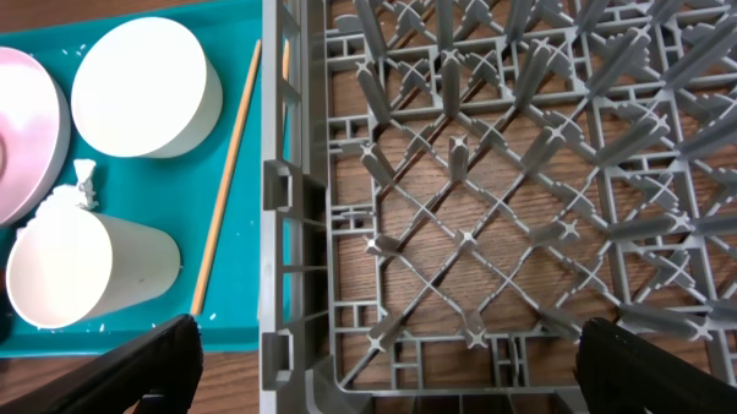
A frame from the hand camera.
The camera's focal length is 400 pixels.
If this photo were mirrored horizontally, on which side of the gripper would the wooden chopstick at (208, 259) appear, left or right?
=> Right
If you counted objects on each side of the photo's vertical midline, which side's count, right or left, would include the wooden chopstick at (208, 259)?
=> Left
